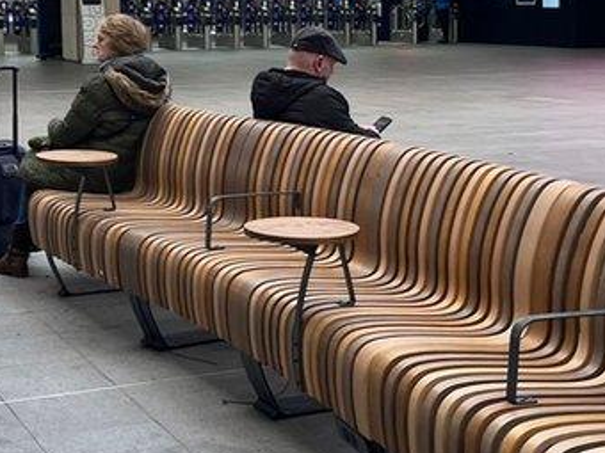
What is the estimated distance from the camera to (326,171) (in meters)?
4.91

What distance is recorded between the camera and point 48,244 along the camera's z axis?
6.05 meters

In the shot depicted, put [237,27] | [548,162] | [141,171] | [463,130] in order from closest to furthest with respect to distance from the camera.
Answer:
[141,171] < [548,162] < [463,130] < [237,27]

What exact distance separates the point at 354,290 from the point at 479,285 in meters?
0.51

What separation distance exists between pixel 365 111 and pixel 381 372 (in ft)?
36.9

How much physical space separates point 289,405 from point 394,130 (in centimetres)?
818

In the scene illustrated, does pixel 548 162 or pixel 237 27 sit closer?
pixel 548 162

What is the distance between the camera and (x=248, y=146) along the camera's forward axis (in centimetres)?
542

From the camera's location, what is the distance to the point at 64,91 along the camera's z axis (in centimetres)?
1682

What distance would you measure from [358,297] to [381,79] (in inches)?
611

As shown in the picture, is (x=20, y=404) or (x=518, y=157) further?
(x=518, y=157)

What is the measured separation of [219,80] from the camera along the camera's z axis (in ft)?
63.2

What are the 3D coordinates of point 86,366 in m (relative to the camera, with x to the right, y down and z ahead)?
(-0.85, 0.55, 4.90)

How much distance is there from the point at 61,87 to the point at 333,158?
43.2 feet

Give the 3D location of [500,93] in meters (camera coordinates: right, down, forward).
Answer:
(2.67, -1.81, 16.82)

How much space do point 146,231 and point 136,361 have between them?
0.57 meters

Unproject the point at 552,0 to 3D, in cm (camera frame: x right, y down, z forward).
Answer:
(581, -526, 2887)

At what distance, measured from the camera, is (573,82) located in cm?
1888

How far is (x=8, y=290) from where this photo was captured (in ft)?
20.1

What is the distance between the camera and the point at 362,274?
4.59 metres

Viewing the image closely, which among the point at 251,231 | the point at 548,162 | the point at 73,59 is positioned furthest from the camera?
the point at 73,59

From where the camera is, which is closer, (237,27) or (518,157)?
(518,157)

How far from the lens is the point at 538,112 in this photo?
14.3 metres
